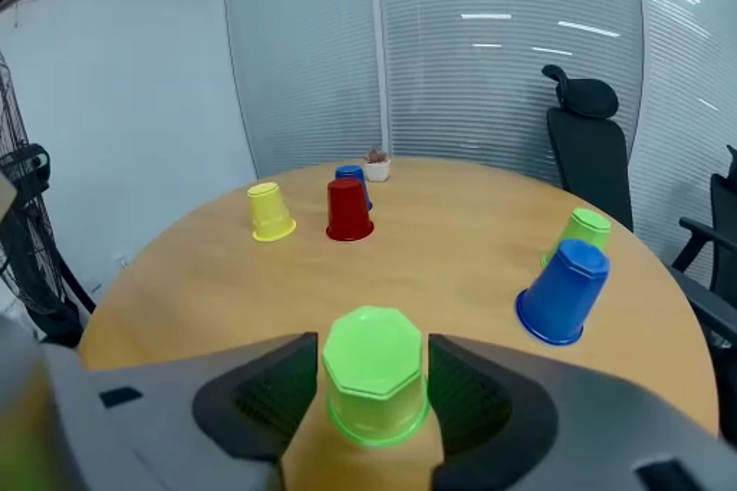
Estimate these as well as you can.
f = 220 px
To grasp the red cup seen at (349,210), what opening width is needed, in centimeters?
About 5.4 centimeters
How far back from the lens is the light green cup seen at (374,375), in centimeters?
About 9.5 centimeters
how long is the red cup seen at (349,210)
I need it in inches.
About 3.5 inches
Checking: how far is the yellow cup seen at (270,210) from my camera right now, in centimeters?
About 31.6 centimeters
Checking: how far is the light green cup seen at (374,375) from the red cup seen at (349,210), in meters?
About 0.230 meters
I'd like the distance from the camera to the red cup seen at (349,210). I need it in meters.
About 0.302 meters
